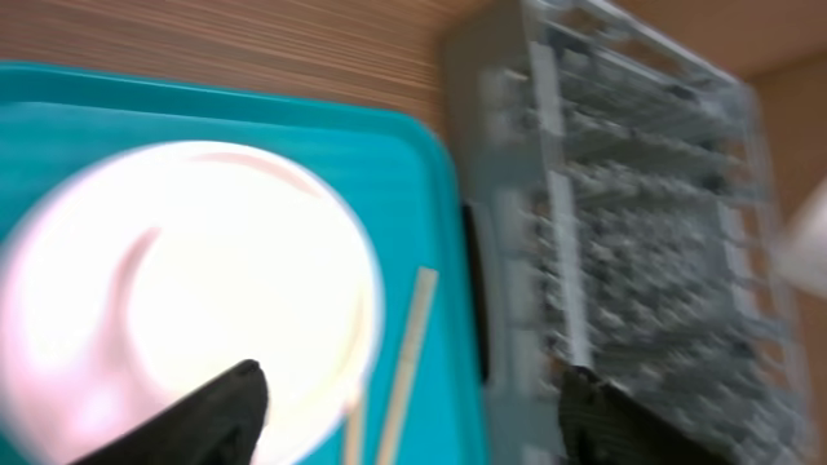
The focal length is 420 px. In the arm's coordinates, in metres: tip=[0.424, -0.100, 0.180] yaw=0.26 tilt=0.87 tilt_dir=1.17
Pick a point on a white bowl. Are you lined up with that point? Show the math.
White bowl: pixel (190, 258)
Spot straight below the gripper: (225, 340)
Gap right in the picture ~ -0.022 m
Gap up in the picture ~ 0.044 m
Picture right, in the arm's axes = (cos(yaw), sin(yaw)) = (cos(0.26), sin(0.26)) = (0.966, 0.257)
Picture up, in the arm's axes = (-sin(yaw), cos(yaw)) = (-0.257, 0.966)
Move = gap right * picture right + gap up * picture up = -0.022 * (0.966, 0.257) + 0.044 * (-0.257, 0.966) = (-0.033, 0.037) m
New position = tip + move = (0.424, -0.100) + (-0.033, 0.037) = (0.391, -0.063) m
Distance to move = sqrt((-0.033)**2 + 0.037**2) = 0.050 m
Lined up (within 0.02 m)? 0.050 >= 0.02, so no
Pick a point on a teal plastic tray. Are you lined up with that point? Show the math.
Teal plastic tray: pixel (79, 115)
Spot straight below the gripper: (225, 340)
Gap right in the picture ~ -0.080 m
Gap up in the picture ~ 0.114 m
Picture right, in the arm's axes = (cos(yaw), sin(yaw)) = (cos(0.26), sin(0.26)) = (0.966, 0.257)
Picture up, in the arm's axes = (-sin(yaw), cos(yaw)) = (-0.257, 0.966)
Move = gap right * picture right + gap up * picture up = -0.080 * (0.966, 0.257) + 0.114 * (-0.257, 0.966) = (-0.107, 0.090) m
New position = tip + move = (0.424, -0.100) + (-0.107, 0.090) = (0.317, -0.010) m
Distance to move = sqrt((-0.107)**2 + 0.090**2) = 0.140 m
Lined up (within 0.02 m)? 0.140 >= 0.02, so no
